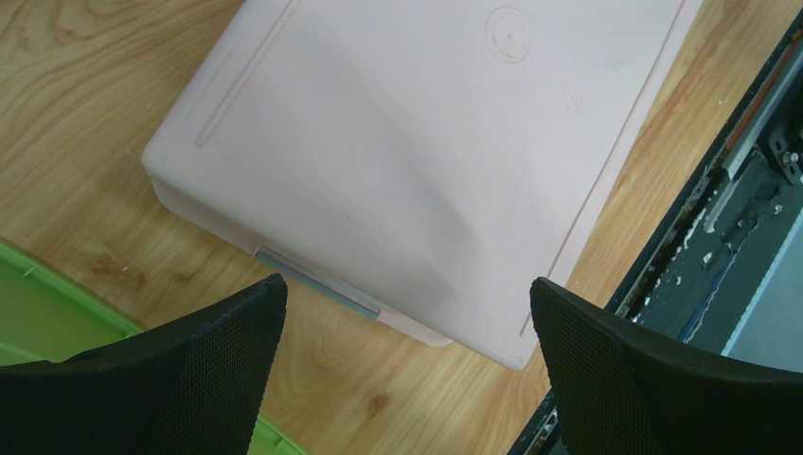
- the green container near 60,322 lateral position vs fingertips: left by 5.9 inches
